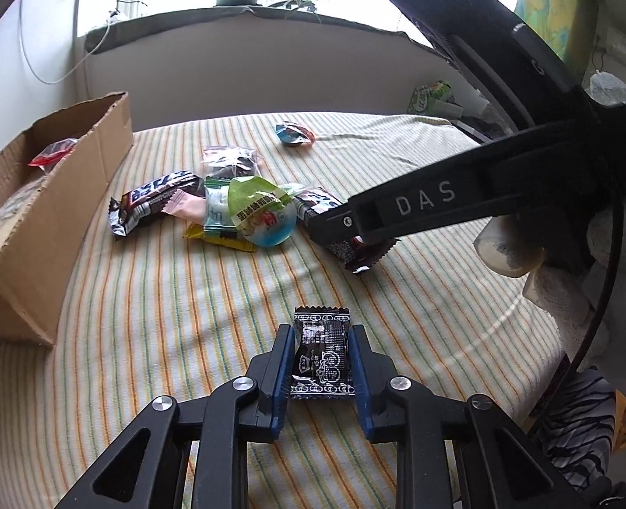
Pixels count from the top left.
The estimated depth of the small black packet at pixel (325, 353) from the camera is 11.2 cm.
The range from the camera to the spot at (261, 171) is 22.5 cm.
Relative to the camera, the spot at (426, 208) sits at a depth of 7.0 cm.
From the viewpoint of this photo, the spot at (492, 116) is 95.4 cm away.
The segment joining the spot at (181, 342) and the small black packet at pixel (325, 353) has a length of 6.8 cm.
The photo places the spot at (181, 342) at a depth of 11.3 cm.
